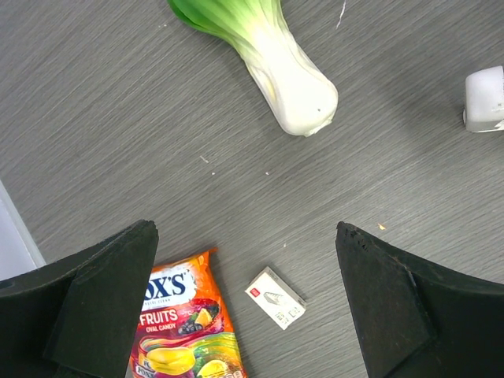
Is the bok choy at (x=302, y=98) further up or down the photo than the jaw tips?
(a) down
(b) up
(b) up
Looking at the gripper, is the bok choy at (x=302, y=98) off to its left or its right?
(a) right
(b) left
(a) right
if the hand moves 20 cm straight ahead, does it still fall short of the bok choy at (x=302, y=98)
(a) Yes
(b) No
(b) No
